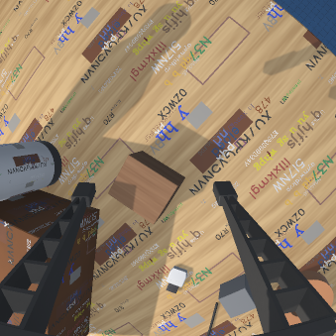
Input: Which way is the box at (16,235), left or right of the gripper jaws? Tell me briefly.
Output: Pretty sure it's left.
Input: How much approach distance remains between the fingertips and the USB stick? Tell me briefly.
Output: That'd be 0.051 metres.
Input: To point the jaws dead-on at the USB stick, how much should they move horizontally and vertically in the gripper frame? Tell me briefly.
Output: Go 0.026 metres right and 0.142 metres down.
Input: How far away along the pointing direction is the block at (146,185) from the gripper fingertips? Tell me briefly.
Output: The block at (146,185): 0.058 metres.
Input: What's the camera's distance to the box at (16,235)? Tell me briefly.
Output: The depth is 0.208 metres.
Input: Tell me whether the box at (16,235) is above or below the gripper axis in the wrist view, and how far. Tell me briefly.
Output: The box at (16,235) is 0.066 metres down.
